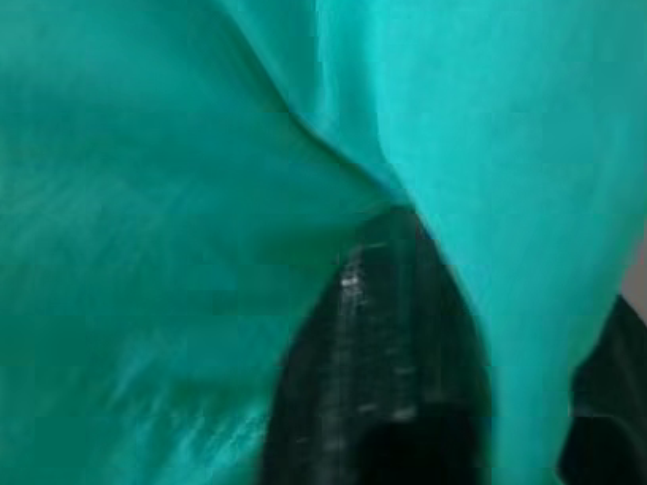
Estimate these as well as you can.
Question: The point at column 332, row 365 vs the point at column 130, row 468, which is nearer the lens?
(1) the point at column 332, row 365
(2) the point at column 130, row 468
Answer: (1) the point at column 332, row 365

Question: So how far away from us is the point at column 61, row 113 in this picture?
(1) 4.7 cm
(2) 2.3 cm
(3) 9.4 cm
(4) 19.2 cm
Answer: (3) 9.4 cm

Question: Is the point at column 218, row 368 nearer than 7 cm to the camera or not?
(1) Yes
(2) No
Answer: (2) No

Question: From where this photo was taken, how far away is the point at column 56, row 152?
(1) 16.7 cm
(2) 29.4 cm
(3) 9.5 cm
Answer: (3) 9.5 cm

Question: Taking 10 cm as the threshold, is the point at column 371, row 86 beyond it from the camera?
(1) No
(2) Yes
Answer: (1) No

